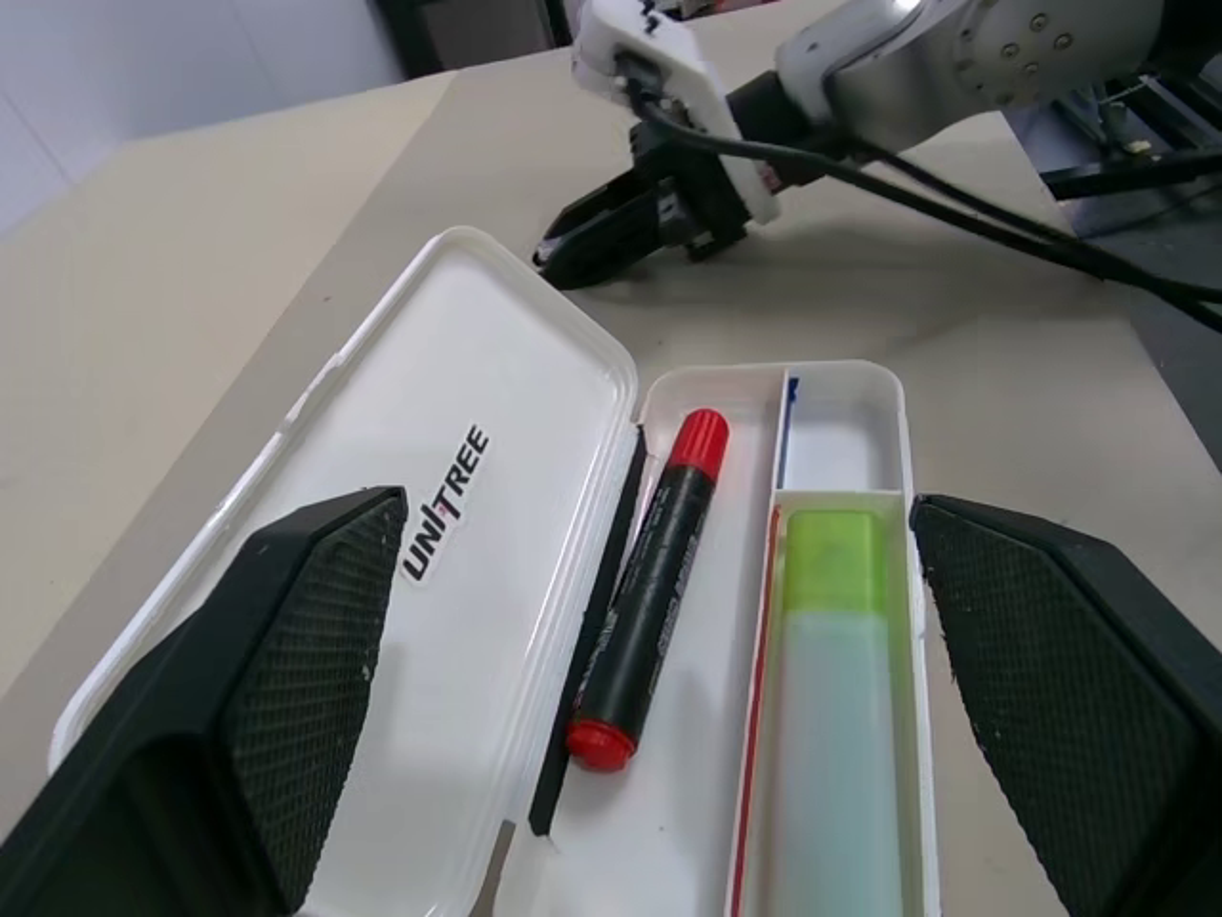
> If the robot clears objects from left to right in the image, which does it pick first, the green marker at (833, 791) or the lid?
the lid
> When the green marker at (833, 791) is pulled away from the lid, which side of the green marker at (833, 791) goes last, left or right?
left
